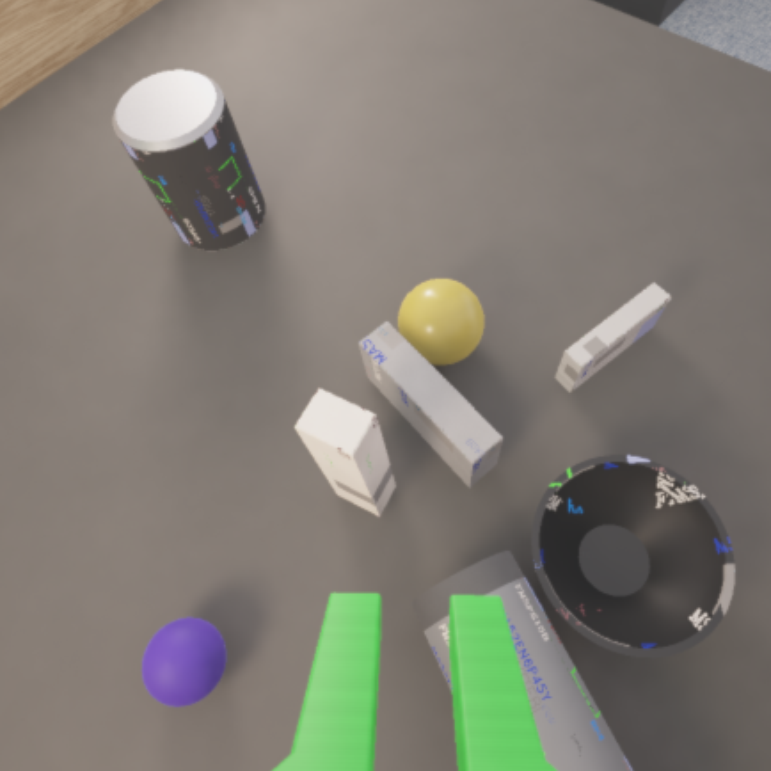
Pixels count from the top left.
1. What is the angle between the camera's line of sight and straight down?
25°
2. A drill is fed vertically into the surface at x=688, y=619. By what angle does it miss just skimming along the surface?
34°
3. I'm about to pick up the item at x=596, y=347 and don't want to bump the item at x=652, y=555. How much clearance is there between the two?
56 mm
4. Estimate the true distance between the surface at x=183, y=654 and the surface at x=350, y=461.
139 mm
